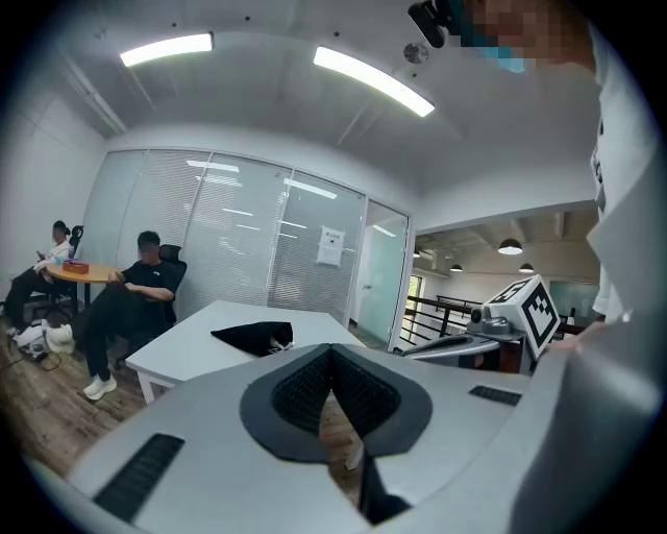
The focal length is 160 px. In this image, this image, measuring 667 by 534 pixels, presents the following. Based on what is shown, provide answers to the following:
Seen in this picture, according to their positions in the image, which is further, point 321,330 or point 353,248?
point 353,248

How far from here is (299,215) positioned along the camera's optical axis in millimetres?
1734

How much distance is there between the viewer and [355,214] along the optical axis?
1.976 m

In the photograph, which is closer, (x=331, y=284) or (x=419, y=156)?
(x=331, y=284)

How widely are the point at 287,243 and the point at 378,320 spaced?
172.9 cm

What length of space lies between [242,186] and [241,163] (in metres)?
0.308

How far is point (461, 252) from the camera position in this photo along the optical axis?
12.171 feet

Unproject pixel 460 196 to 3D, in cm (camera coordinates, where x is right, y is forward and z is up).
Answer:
(178.5, 168.7, 97.0)

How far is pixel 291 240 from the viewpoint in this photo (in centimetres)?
170.9

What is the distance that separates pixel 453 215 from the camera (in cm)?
174.4

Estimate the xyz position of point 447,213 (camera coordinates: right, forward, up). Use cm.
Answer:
(165.2, 184.5, 75.8)

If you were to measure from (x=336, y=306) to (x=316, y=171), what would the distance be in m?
1.714

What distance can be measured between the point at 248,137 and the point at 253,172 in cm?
56.1

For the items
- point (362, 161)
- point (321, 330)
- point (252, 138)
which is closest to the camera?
point (321, 330)

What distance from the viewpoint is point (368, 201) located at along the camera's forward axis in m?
2.034

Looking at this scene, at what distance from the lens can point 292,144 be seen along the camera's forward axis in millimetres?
1693

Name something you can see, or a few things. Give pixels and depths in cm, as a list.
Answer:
- bag (252, 336): 56.4 cm

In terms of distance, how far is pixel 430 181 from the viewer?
222.3 centimetres
